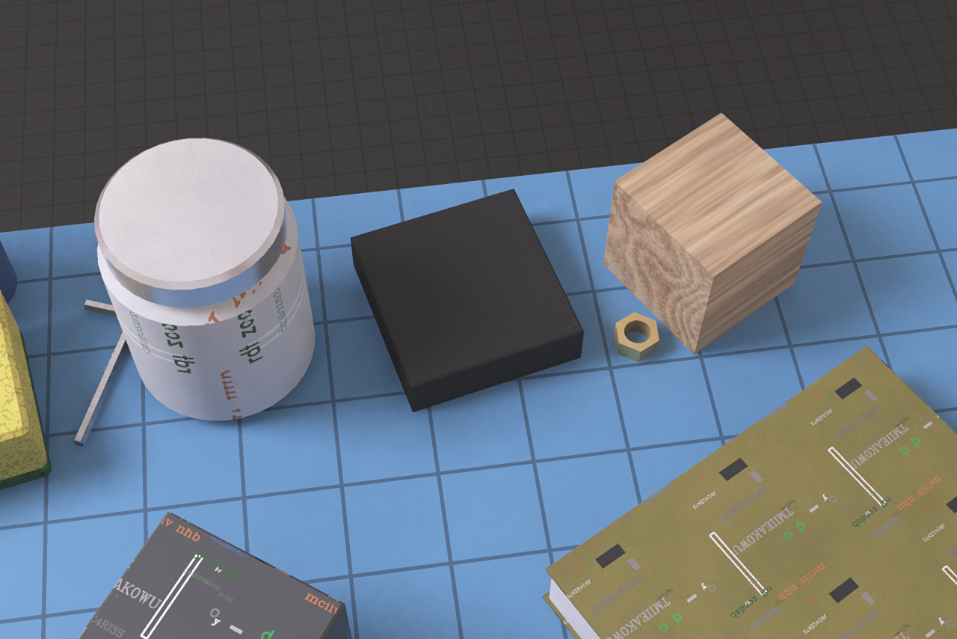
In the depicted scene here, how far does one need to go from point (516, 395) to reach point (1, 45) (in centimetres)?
139.9

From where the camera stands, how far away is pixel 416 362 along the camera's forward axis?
0.550 m

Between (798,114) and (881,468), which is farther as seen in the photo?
(798,114)

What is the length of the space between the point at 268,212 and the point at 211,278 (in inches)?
1.25

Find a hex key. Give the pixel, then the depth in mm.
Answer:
[105, 378], 566 mm

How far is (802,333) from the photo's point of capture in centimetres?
58.3

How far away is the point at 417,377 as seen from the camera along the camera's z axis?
0.547 meters

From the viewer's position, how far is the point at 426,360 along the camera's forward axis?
0.551 metres

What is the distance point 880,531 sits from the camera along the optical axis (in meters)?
0.509

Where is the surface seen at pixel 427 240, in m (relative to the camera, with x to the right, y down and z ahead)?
(-0.021, -0.032, 0.581)

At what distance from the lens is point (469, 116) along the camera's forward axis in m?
1.720

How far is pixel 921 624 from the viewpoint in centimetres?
49.1

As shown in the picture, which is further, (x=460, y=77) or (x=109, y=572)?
(x=460, y=77)

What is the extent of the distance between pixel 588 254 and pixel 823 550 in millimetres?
164

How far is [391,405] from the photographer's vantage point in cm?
56.4

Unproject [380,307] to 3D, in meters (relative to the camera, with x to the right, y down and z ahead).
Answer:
(-0.038, -0.005, 0.563)

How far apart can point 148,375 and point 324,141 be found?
1.180 metres

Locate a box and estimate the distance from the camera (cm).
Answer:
[466, 299], 56.6 cm

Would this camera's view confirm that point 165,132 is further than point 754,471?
Yes
